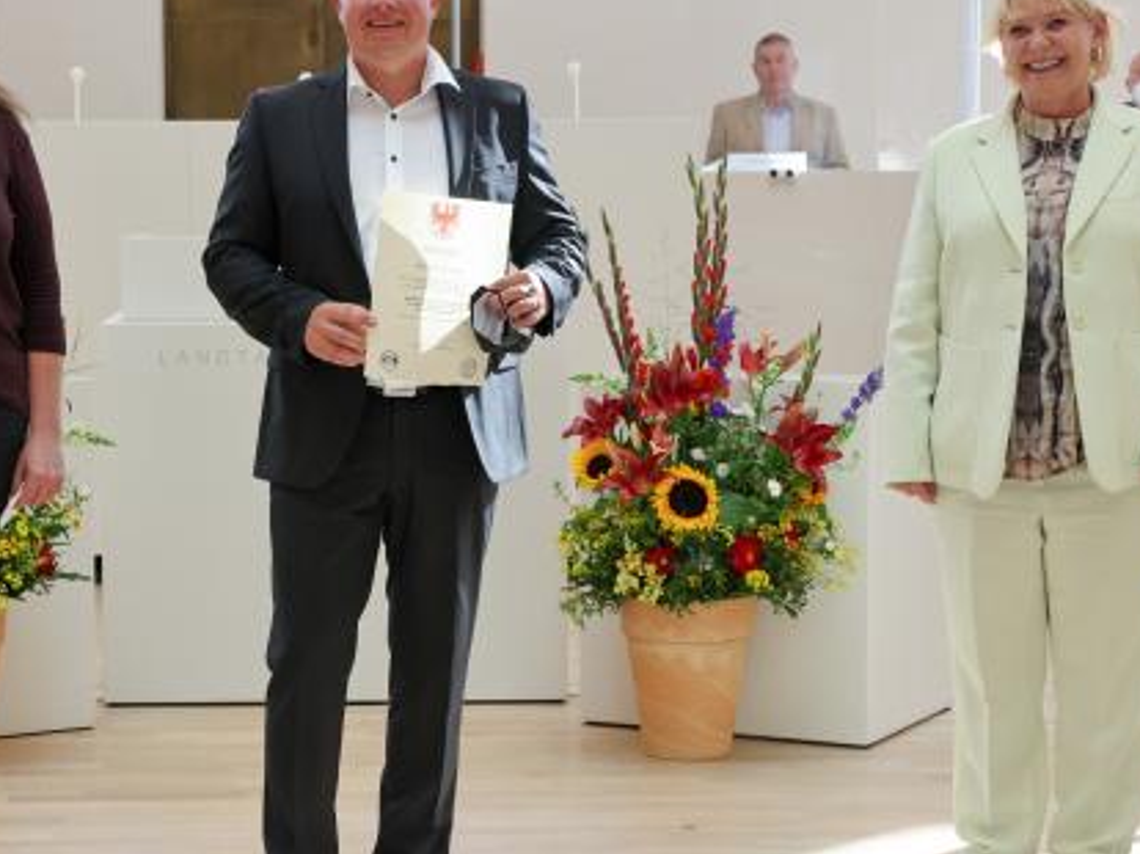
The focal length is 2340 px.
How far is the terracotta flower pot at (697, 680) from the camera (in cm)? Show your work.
Edge pixels: (696, 604), (696, 762)
True size ~ 32.6 cm
Size in the image = 762 - 604 = 158 px
Depth = focal length * true size / size in the image = 2340 * 32.6 / 158 = 482.8 cm
